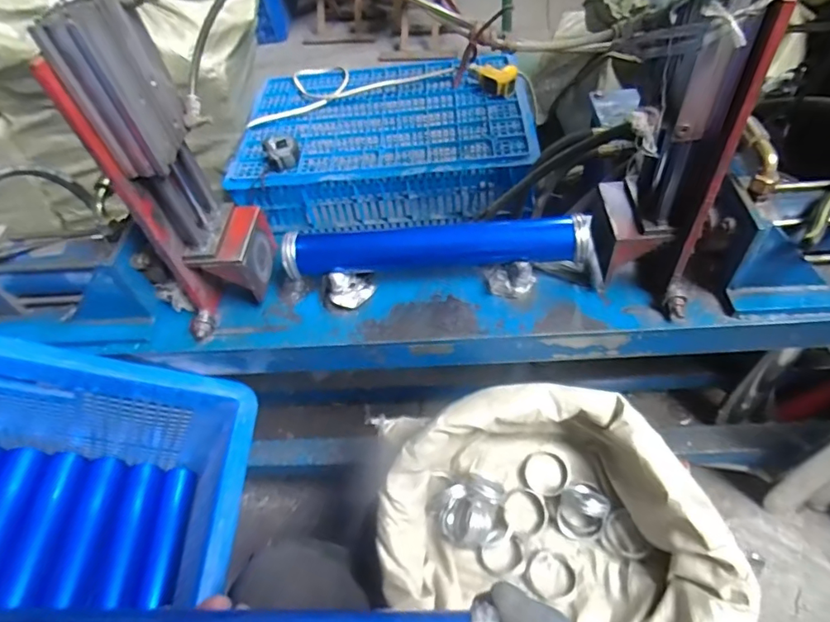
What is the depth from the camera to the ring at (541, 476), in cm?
67.3
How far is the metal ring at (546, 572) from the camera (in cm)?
61.2
